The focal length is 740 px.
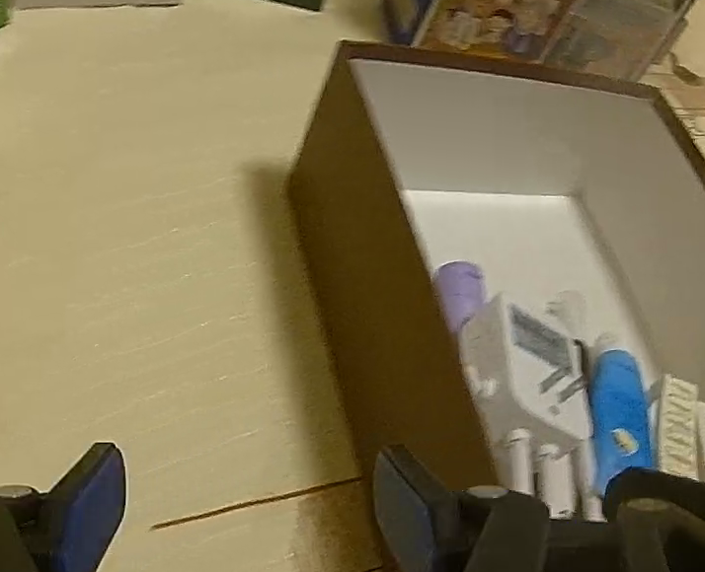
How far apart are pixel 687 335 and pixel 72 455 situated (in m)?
0.382

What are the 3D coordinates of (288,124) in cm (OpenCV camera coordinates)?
(-4.2, -11.0, 49.3)

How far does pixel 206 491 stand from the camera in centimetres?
33.2

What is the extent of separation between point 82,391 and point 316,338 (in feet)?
0.425

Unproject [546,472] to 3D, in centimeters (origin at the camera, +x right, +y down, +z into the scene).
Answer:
(9.4, 8.8, 33.7)

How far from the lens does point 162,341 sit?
369 millimetres

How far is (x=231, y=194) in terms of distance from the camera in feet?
1.445

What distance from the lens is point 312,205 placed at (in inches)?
16.40

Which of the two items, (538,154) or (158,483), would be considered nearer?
(158,483)

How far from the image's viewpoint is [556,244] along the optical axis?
0.513 meters

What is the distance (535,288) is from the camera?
0.480 meters

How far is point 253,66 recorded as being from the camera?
51.8 cm

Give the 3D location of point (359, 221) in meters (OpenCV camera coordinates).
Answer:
(0.004, -0.031, 0.357)

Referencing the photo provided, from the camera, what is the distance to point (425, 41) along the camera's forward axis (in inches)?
22.11

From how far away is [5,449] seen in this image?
308 mm

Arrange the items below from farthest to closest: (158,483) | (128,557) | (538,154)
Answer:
1. (538,154)
2. (158,483)
3. (128,557)

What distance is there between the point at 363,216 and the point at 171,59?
9.21 inches

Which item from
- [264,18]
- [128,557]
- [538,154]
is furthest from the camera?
[264,18]

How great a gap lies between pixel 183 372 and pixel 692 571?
309mm

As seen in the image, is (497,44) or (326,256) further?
(497,44)

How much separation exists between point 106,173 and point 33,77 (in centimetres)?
9.9

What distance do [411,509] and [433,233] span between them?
1.196 ft
